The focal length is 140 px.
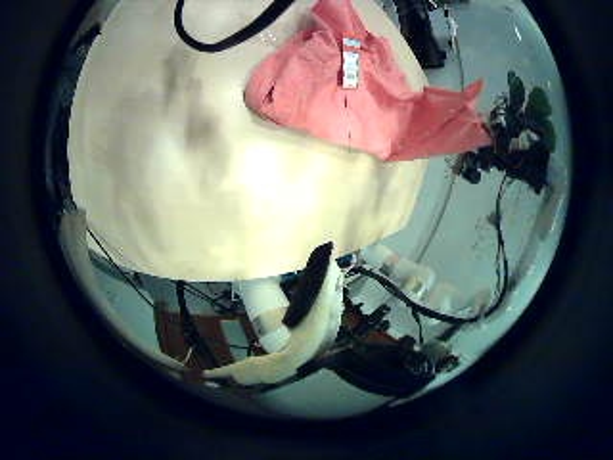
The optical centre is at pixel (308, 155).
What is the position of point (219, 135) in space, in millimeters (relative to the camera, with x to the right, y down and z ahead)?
(-112, -25, 163)

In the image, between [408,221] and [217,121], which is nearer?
[217,121]

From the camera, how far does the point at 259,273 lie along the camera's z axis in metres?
0.235

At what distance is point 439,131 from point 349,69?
24.7 centimetres

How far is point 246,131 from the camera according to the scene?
0.595 feet

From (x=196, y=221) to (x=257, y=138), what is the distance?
150mm

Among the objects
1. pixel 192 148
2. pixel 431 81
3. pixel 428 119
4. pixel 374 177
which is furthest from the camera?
pixel 431 81

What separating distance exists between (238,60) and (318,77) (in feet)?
0.371

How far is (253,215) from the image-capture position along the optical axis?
0.210 meters

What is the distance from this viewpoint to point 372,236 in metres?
0.459

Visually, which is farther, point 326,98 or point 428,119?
point 428,119

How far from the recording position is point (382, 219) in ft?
1.529

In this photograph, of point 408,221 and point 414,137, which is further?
point 408,221

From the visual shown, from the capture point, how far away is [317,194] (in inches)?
10.68

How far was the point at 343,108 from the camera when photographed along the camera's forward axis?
0.240 metres

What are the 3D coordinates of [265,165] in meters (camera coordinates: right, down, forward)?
(-0.063, 0.015, 0.206)

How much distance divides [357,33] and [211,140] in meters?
0.299

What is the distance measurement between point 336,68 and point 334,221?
31.4 centimetres

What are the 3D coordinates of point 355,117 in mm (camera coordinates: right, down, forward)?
(86, -69, 256)

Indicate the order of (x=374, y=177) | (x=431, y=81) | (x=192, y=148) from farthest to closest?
(x=431, y=81) → (x=374, y=177) → (x=192, y=148)

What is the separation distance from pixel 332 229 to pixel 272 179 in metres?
0.206

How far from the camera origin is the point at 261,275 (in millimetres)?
238

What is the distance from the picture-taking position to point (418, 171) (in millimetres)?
601
